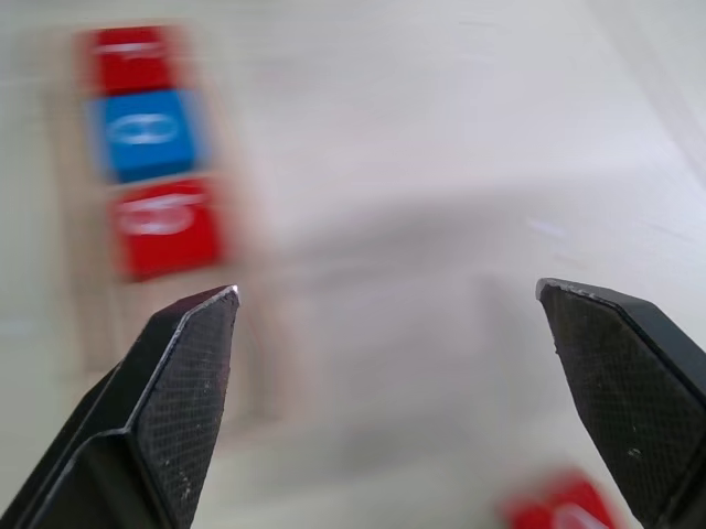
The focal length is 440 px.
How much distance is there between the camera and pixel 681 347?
0.064m

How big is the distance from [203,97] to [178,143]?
29 mm

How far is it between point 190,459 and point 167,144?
11.3 cm

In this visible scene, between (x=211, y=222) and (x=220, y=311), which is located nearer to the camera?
(x=220, y=311)

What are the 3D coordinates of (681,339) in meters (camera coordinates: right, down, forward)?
(0.051, 0.012, 0.066)

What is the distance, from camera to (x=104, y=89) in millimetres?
153

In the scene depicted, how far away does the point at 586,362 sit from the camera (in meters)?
0.083

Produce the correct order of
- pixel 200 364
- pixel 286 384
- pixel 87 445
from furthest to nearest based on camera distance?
pixel 286 384
pixel 200 364
pixel 87 445

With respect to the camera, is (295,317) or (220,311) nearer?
(220,311)

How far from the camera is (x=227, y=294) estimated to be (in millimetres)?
96

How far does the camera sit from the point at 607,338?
0.076m

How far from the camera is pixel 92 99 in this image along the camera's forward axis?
15.2 cm

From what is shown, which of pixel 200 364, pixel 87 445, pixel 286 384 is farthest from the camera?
pixel 286 384

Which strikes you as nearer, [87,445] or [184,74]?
[87,445]

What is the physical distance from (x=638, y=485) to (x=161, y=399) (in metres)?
0.075

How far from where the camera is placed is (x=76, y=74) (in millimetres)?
161

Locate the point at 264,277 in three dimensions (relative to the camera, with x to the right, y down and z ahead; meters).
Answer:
(-0.027, 0.004, 0.143)

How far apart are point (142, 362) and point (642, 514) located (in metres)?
0.081

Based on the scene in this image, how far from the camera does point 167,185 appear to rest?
14.2cm

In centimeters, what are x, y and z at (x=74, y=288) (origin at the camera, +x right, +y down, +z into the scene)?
(-8.4, 0.8, 13.3)

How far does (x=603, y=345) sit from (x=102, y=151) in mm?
155

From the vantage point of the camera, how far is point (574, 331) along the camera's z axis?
0.287 ft

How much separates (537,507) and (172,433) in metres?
0.104
